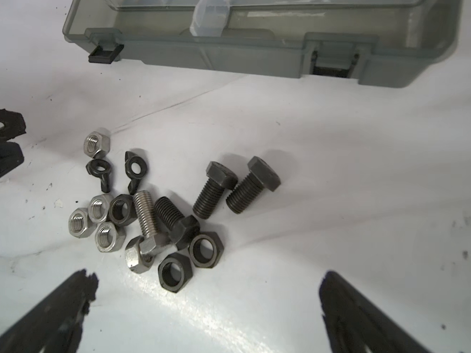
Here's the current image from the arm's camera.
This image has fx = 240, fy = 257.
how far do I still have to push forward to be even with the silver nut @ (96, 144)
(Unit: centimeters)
16.1 cm.

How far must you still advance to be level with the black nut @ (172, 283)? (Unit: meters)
0.060 m.

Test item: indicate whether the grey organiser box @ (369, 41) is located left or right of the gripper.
Right.

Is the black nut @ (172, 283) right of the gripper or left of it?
Left.

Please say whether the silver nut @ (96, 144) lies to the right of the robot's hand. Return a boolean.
False

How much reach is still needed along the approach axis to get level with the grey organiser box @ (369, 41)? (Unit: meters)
0.083 m.

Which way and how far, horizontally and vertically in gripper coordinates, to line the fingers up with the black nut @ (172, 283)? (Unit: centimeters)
Left 2.2 cm, then down 8.3 cm.

